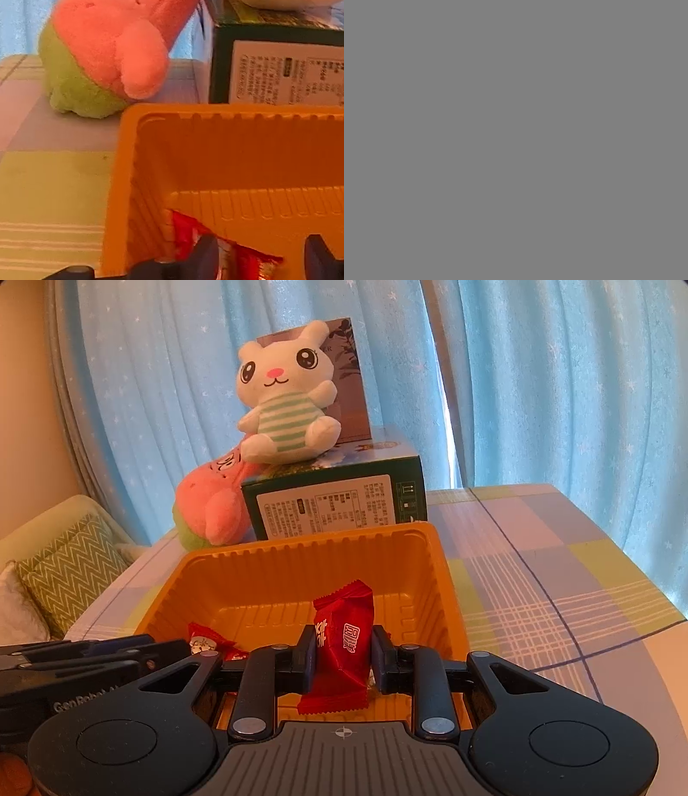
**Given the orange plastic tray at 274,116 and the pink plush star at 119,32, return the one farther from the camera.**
The pink plush star.

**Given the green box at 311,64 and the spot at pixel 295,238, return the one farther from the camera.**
The green box at 311,64.

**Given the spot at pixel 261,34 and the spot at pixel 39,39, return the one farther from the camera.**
The spot at pixel 39,39.

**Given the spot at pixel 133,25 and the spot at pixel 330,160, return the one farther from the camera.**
The spot at pixel 133,25.

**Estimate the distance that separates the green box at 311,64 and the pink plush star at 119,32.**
18.5 centimeters.

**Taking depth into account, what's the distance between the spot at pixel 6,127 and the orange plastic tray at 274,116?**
28.4 centimeters.

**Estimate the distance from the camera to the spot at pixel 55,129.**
40.7 centimeters.

